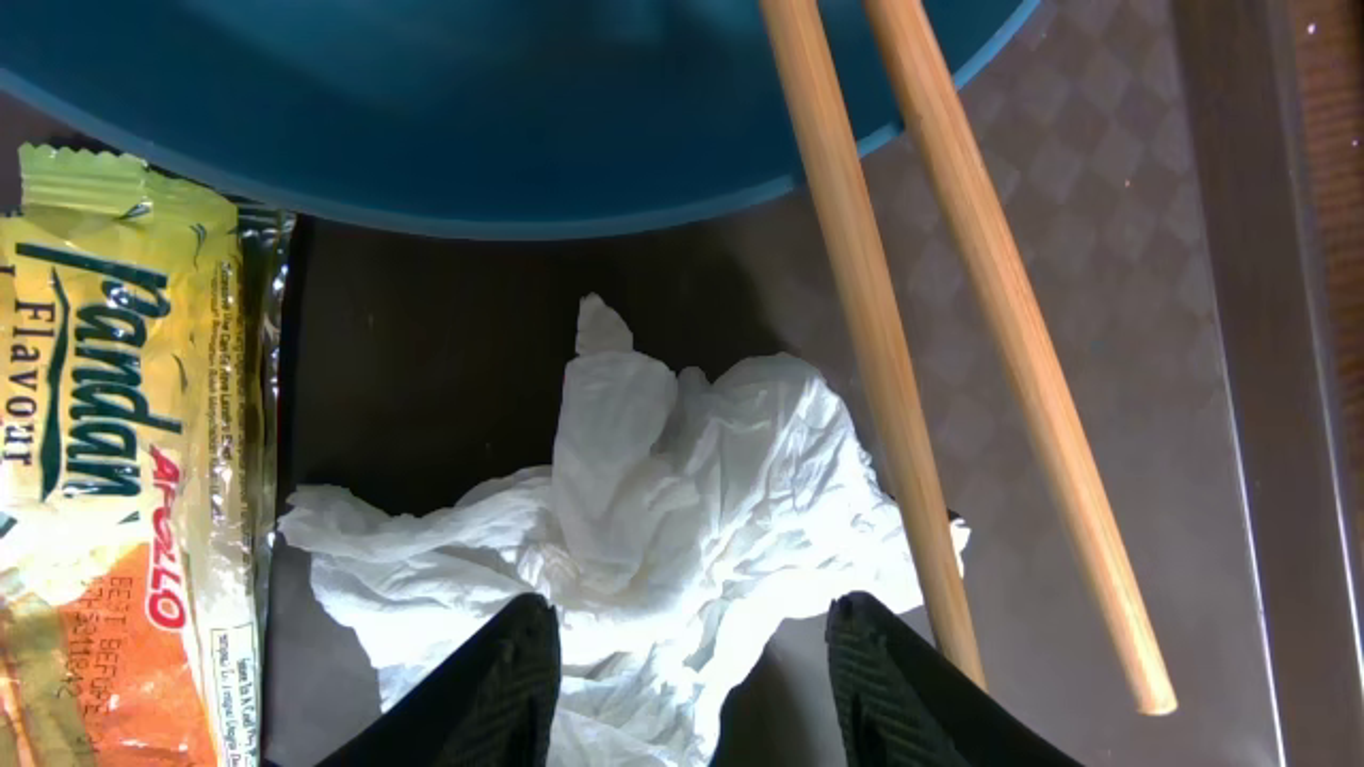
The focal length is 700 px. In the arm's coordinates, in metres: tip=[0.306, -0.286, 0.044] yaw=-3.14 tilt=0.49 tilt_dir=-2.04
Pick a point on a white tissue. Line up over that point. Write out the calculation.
White tissue: at (704, 523)
Spot straight below the gripper: (656, 591)
Offset right in the picture ≈ 0.008 m
Offset up in the picture ≈ 0.011 m
Picture right, in the arm's axes = (cos(yaw), sin(yaw)) = (cos(-3.14), sin(-3.14)) = (-1.000, -0.002)
Picture up, in the arm's axes = (-sin(yaw), cos(yaw)) = (0.002, -1.000)
Move = offset right × picture right + offset up × picture up = 0.008 × (-1.000, -0.002) + 0.011 × (0.002, -1.000) = (-0.008, -0.011) m
New position = tip + move = (0.306, -0.286) + (-0.008, -0.011) = (0.298, -0.297) m
Distance to move = √((-0.008)² + (-0.011)²) = 0.014 m
Already lined up (within 0.02 m)? 0.014 < 0.02, so yes
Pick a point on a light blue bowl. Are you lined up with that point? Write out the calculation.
Light blue bowl: at (448, 118)
Spot straight below the gripper: (656, 591)
Offset right in the picture ≈ -0.035 m
Offset up in the picture ≈ 0.081 m
Picture right, in the arm's axes = (cos(yaw), sin(yaw)) = (cos(-3.14), sin(-3.14)) = (-1.000, -0.002)
Picture up, in the arm's axes = (-sin(yaw), cos(yaw)) = (0.002, -1.000)
Move = offset right × picture right + offset up × picture up = -0.035 × (-1.000, -0.002) + 0.081 × (0.002, -1.000) = (0.035, -0.081) m
New position = tip + move = (0.306, -0.286) + (0.035, -0.081) = (0.341, -0.367) m
Distance to move = √(0.035² + (-0.081)²) = 0.088 m
Lined up (within 0.02 m)? 0.088 ≥ 0.02, so no
